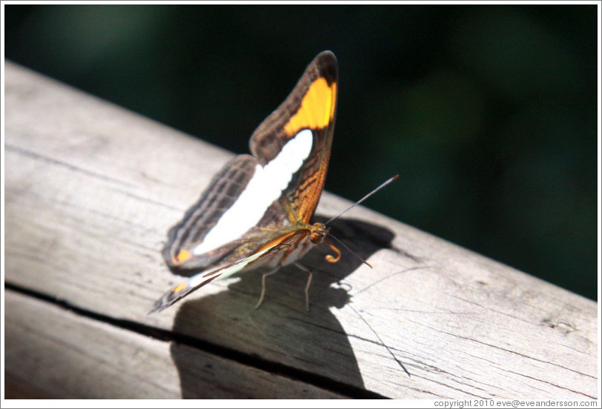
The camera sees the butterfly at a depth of 10.9 cm.
